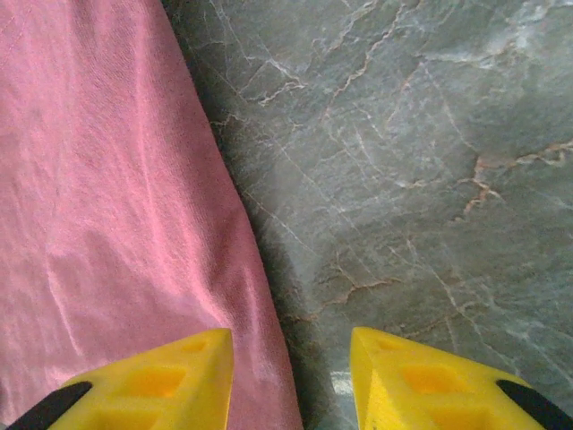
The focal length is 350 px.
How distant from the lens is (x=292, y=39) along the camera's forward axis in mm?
98

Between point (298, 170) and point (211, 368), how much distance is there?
58 millimetres

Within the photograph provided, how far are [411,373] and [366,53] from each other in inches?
2.97

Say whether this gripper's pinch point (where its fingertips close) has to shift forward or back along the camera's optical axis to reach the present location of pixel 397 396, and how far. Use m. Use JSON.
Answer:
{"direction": "back", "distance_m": 0.034}

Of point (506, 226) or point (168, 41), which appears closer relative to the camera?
point (506, 226)

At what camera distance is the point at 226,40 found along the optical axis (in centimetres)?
11.0

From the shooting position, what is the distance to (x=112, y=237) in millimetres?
136

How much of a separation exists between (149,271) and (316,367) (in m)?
0.067

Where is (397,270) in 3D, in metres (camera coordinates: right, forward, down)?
(0.029, 0.094, 0.016)

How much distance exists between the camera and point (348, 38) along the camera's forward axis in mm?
90

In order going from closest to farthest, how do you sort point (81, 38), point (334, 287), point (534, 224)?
point (534, 224)
point (334, 287)
point (81, 38)

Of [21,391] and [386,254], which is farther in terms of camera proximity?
[21,391]

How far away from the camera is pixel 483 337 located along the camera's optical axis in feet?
0.281

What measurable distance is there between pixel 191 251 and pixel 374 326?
5.9 cm

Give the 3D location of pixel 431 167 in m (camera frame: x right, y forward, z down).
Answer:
(0.035, 0.085, -0.011)

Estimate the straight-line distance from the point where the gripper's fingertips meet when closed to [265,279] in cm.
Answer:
2.5

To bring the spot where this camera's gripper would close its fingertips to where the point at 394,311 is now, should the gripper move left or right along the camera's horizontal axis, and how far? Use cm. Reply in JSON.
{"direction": "right", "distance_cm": 2.8}

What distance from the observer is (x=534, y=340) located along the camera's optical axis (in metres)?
0.080

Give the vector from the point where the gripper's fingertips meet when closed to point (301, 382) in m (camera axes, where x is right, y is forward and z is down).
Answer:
(0.003, 0.024, 0.022)

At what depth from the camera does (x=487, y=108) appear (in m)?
0.077

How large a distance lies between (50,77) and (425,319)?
177mm

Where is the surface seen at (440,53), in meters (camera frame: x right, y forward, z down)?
(0.035, 0.080, -0.037)

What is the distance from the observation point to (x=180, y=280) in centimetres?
11.6

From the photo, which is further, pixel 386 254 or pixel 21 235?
pixel 21 235

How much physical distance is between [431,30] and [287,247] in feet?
0.228

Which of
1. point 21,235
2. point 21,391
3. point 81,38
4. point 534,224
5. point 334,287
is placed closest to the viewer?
point 534,224

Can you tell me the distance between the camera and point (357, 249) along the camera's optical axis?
99mm
